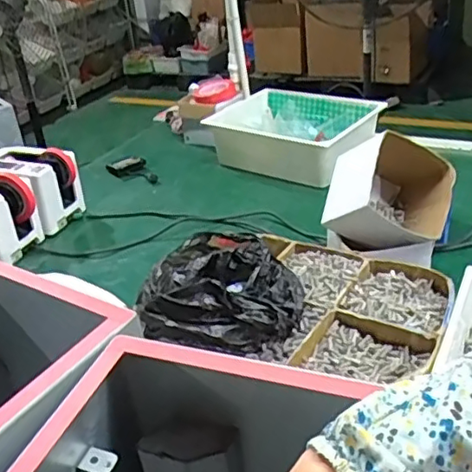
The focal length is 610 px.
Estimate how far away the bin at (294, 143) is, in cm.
148.9
